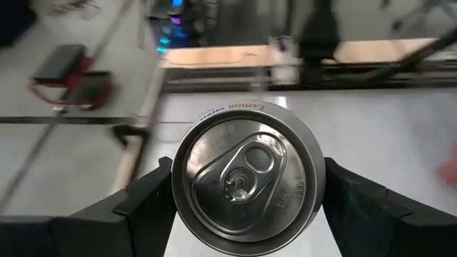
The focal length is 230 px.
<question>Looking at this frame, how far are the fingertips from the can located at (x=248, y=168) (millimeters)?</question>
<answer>Roughly 22mm</answer>
